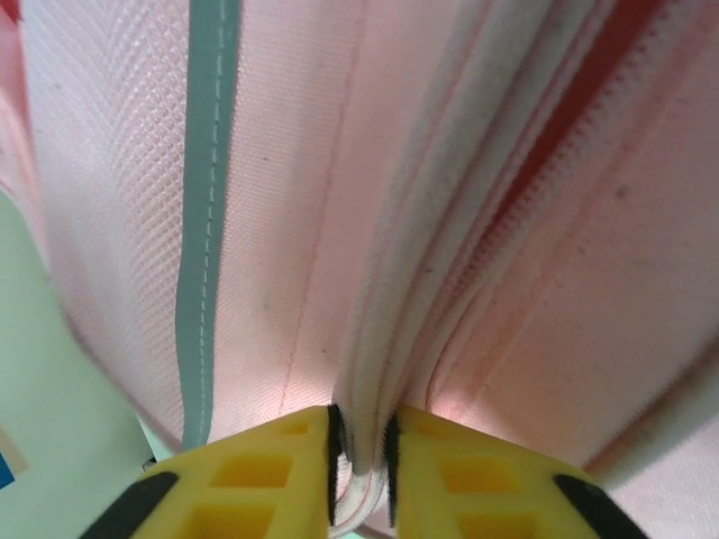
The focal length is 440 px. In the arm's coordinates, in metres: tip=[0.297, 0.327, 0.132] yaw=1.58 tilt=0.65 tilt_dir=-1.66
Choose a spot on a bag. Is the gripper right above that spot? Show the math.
Bag: at (443, 208)
Going straight down, the gripper lands at: (363, 427)
Offset right in the image ≈ 0.013 m
Offset up in the image ≈ 0.050 m
Image right, in the arm's axes = (cos(yaw), sin(yaw)) = (cos(1.58), sin(1.58)) = (-0.009, 1.000)
Image up, in the arm's axes = (-sin(yaw), cos(yaw)) = (-1.000, -0.009)
Move = offset right * image right + offset up * image up = 0.013 * (-0.009, 1.000) + 0.050 * (-1.000, -0.009) = (-0.050, 0.013) m
Goal = tip + move = (0.297, 0.327) + (-0.050, 0.013) = (0.247, 0.340) m
Distance to move = sqrt((-0.050)^2 + 0.013^2) = 0.052 m
Lined up (within 0.02 m)? 0.052 >= 0.02, so no
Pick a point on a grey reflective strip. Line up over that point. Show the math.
Grey reflective strip: at (203, 148)
Going straight down, the gripper lands at: (363, 427)
Offset right in the image ≈ -0.051 m
Offset up in the image ≈ 0.052 m
Image right, in the arm's axes = (cos(yaw), sin(yaw)) = (cos(1.58), sin(1.58)) = (-0.009, 1.000)
Image up, in the arm's axes = (-sin(yaw), cos(yaw)) = (-1.000, -0.009)
Move = offset right * image right + offset up * image up = -0.051 * (-0.009, 1.000) + 0.052 * (-1.000, -0.009) = (-0.052, -0.051) m
Goal = tip + move = (0.297, 0.327) + (-0.052, -0.051) = (0.245, 0.276) m
Distance to move = sqrt((-0.052)^2 + (-0.051)^2) = 0.073 m
Lined up to begin with (within 0.02 m)? 0.073 >= 0.02, so no
